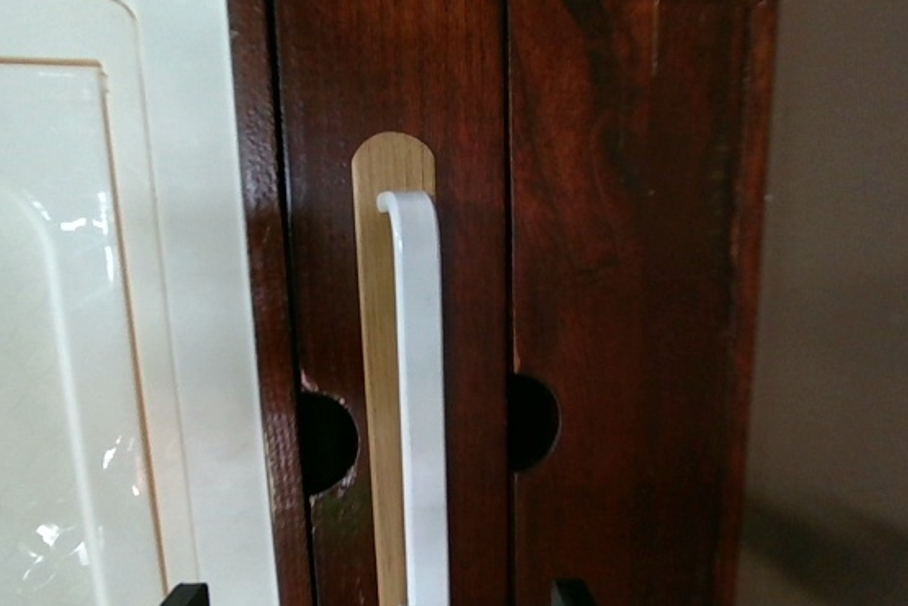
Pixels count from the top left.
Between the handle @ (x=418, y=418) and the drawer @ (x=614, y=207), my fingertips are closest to the handle.
